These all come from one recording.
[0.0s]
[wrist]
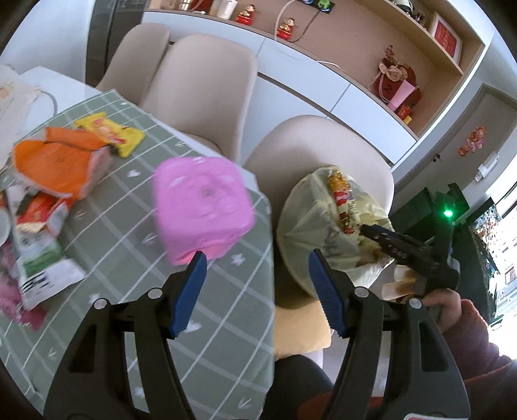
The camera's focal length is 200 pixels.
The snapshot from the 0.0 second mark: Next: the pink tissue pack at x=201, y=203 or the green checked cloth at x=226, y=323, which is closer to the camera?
pink tissue pack
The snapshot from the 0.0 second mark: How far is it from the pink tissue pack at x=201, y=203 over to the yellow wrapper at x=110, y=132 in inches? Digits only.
9.6
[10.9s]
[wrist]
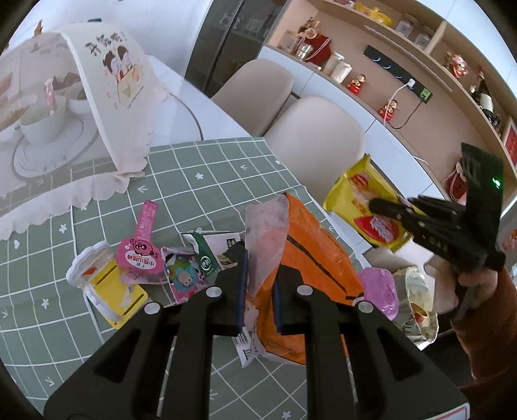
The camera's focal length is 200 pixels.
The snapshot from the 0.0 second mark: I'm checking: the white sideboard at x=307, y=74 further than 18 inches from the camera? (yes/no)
yes
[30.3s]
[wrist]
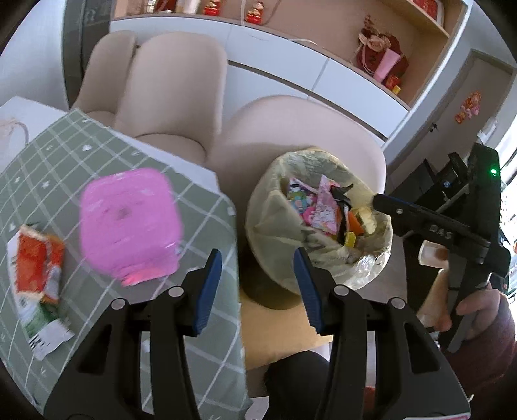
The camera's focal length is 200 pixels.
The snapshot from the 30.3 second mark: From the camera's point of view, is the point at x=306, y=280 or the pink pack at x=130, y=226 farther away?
pink pack at x=130, y=226
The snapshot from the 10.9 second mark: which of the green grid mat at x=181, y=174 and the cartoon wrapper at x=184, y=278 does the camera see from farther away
green grid mat
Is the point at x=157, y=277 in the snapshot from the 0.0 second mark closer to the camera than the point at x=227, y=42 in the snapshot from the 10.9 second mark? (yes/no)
yes
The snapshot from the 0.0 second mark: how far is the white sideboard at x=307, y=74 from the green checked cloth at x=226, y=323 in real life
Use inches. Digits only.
35.2
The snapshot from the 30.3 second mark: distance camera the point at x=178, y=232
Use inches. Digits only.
5.4
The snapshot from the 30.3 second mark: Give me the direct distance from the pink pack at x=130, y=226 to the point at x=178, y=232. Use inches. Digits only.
1.4
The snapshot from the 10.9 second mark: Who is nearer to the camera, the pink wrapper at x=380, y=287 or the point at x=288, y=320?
point at x=288, y=320
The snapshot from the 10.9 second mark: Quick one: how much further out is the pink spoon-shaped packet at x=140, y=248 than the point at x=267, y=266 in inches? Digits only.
3.4
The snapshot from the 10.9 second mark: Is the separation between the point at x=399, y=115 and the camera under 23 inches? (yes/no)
no
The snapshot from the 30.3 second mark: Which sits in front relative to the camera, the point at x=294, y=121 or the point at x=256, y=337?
point at x=294, y=121
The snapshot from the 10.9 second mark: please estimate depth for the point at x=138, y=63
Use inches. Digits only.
12.0
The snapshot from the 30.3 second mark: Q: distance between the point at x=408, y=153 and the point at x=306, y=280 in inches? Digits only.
110.4
